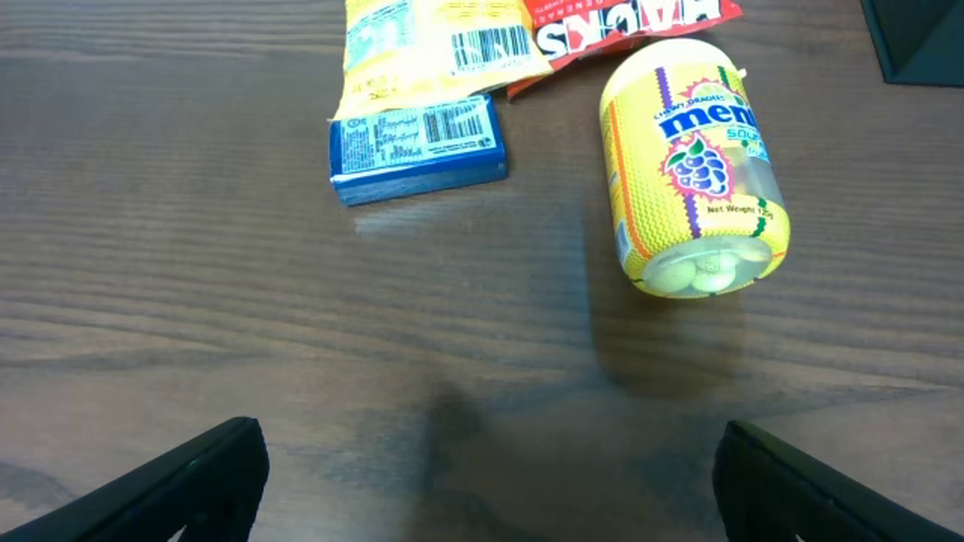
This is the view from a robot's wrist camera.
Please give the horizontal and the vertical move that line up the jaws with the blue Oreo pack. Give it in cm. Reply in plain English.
Before approaching the blue Oreo pack, the arm must first move 2.9 cm left and 2.6 cm up.
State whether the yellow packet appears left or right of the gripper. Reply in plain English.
Compared with the jaws, the yellow packet is off to the left.
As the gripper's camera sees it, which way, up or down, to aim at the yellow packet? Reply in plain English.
To point straight at the yellow packet, the robot's hand shifts in its camera picture up.
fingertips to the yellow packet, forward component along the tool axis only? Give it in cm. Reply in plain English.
The fingertips would draw even with the yellow packet after a forward move of 18.7 cm.
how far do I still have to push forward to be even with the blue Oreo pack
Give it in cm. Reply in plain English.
In the gripper's forward direction, the gap from the tips to the blue Oreo pack measures 14.5 cm.
